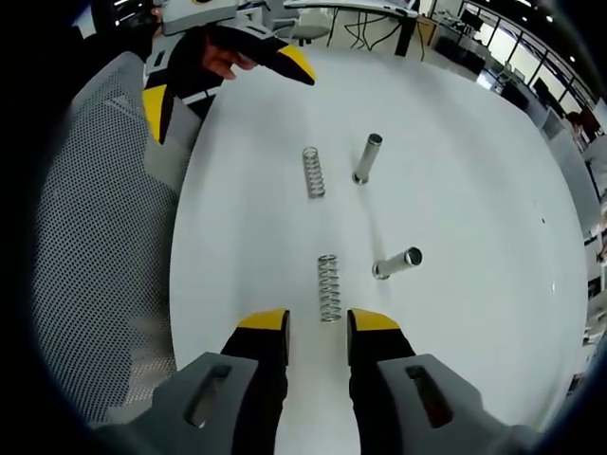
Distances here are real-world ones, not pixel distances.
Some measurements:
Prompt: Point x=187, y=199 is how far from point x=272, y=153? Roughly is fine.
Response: 4 inches.

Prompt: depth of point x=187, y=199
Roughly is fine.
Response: 7 inches.

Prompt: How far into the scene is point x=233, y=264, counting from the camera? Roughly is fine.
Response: 6 inches.

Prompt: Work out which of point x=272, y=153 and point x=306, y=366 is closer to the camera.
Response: Point x=306, y=366.

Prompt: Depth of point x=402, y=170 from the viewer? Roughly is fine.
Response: 8 inches.

